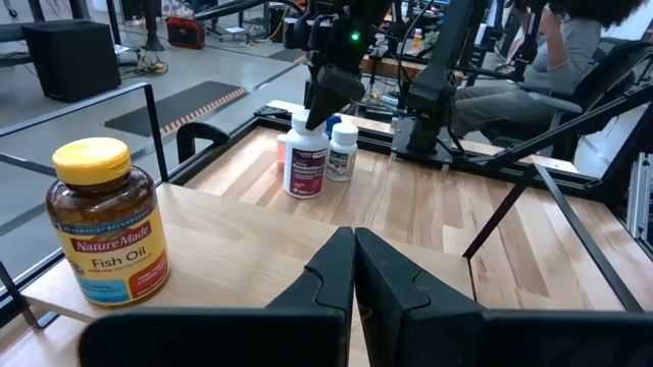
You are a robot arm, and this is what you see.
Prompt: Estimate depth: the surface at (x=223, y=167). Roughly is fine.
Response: Somewhere near 57 centimeters.

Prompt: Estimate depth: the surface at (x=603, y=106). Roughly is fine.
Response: Somewhere near 55 centimeters.

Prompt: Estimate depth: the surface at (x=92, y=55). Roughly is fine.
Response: Somewhere near 269 centimeters.

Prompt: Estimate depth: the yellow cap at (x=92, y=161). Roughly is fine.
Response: Somewhere near 23 centimeters.

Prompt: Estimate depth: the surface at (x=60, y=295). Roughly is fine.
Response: Somewhere near 29 centimeters.

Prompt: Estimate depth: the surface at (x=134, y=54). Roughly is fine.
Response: Somewhere near 361 centimeters.

